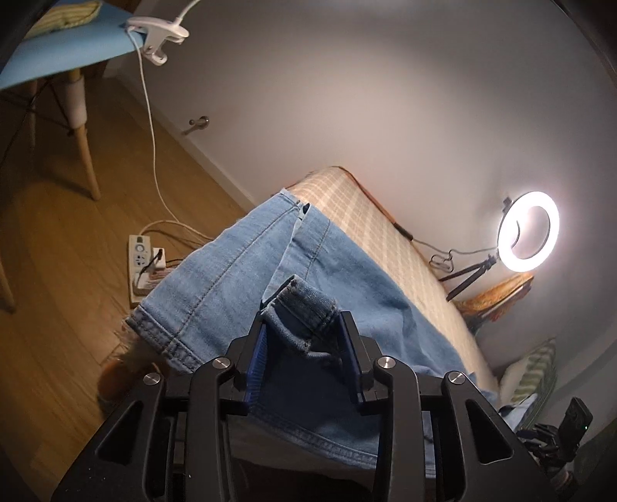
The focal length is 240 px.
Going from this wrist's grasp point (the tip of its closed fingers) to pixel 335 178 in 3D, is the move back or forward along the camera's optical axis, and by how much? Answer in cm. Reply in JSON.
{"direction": "forward", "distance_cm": 32.6}

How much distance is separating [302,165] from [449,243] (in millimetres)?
486

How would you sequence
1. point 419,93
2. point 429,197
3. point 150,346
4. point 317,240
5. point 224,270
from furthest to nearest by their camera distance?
point 429,197 > point 419,93 > point 317,240 > point 224,270 > point 150,346

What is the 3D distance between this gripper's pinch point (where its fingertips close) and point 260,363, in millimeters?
47

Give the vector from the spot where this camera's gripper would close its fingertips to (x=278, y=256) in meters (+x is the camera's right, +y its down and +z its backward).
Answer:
(-0.022, -0.036, -0.068)

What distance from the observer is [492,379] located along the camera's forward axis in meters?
0.621

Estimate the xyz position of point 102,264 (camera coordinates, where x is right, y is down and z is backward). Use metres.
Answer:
(-0.402, 0.012, -0.345)

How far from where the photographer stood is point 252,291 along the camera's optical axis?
0.160 meters

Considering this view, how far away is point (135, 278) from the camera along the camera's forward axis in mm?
350

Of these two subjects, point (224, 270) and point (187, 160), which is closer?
point (224, 270)

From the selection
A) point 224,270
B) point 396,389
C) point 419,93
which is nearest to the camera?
point 396,389

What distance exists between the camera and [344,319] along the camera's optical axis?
0.108 metres

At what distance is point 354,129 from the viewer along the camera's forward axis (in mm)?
551

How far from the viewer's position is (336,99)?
1.710 ft

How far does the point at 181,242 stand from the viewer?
1.697 ft

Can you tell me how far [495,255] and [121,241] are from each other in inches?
39.12

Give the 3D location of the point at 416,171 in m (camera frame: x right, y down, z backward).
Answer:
(0.298, -0.231, -0.555)

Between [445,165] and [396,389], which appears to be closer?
[396,389]

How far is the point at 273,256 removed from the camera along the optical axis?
196 mm

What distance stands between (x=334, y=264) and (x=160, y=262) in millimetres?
294

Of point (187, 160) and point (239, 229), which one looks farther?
point (187, 160)

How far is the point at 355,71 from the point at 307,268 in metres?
0.571

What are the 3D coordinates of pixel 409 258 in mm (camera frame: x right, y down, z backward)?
(236, 1, -499)

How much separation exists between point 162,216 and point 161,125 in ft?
1.482

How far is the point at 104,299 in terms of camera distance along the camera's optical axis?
320 millimetres

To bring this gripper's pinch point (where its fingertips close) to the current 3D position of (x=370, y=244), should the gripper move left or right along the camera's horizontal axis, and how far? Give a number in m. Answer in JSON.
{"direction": "right", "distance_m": 0.105}

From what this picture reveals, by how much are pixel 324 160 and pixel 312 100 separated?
0.584 ft
